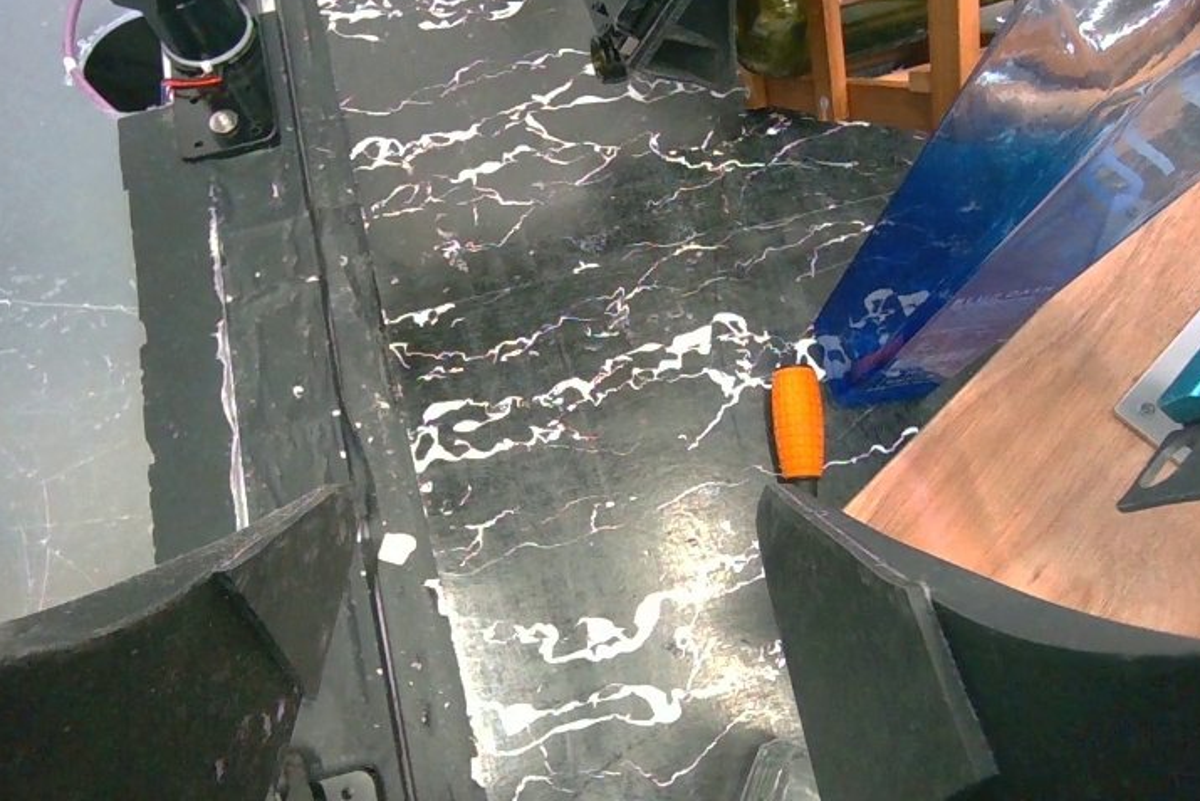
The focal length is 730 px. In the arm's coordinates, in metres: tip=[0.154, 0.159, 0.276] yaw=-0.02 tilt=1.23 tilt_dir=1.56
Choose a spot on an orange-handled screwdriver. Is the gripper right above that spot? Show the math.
Orange-handled screwdriver: at (798, 430)
Spot straight below the gripper: (573, 612)
Offset right in the picture ≈ 0.126 m
Offset up in the picture ≈ 0.093 m
Picture right, in the arm's axes = (cos(yaw), sin(yaw)) = (cos(-0.02), sin(-0.02)) = (1.000, -0.020)
Picture up, in the arm's axes = (-sin(yaw), cos(yaw)) = (0.020, 1.000)
Move = offset right × picture right + offset up × picture up = 0.126 × (1.000, -0.020) + 0.093 × (0.020, 1.000) = (0.128, 0.090) m
Target = tip + move = (0.154, 0.159) + (0.128, 0.090) = (0.282, 0.249) m
Length of the move = √(0.128² + 0.090²) = 0.156 m
Lined up (within 0.02 m)? 0.156 ≥ 0.02, so no
